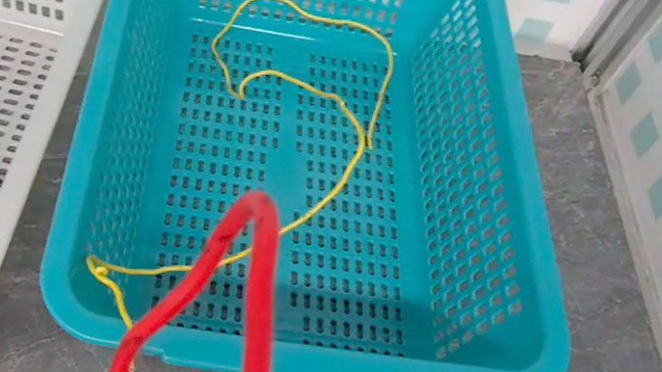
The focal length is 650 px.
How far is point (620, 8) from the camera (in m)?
0.600
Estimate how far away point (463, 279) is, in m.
0.409
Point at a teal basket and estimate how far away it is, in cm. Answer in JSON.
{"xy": [525, 371], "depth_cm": 31.9}
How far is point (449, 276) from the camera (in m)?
0.426
